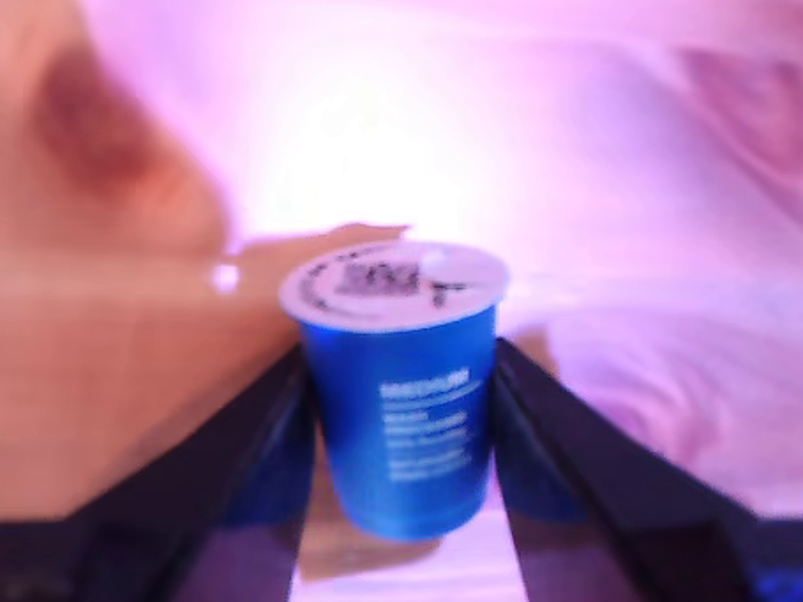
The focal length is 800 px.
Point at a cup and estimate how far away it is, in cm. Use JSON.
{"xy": [394, 315], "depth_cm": 10.7}
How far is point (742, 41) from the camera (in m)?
0.164
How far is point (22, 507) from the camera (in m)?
0.134
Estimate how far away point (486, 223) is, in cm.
15.2
